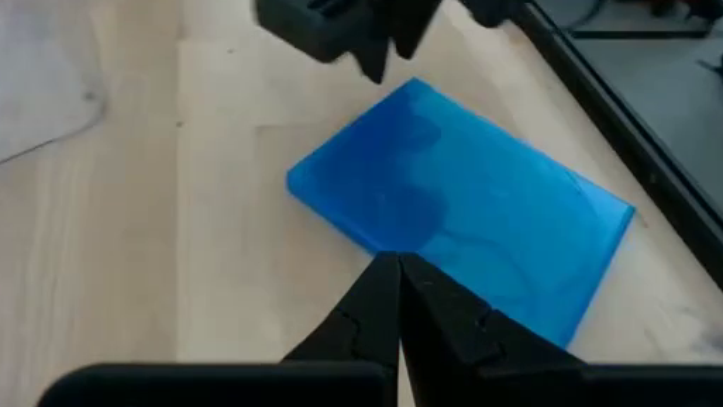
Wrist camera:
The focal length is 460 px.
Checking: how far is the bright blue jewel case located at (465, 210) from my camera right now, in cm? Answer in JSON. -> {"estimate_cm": 27.6}
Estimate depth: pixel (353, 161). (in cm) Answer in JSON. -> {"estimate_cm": 28.7}
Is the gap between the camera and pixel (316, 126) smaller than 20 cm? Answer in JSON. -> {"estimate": false}
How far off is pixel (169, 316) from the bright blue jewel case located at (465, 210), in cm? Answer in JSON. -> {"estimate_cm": 17.2}
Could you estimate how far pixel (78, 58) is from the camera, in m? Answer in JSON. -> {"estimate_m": 0.321}
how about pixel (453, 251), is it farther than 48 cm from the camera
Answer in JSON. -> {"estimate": false}
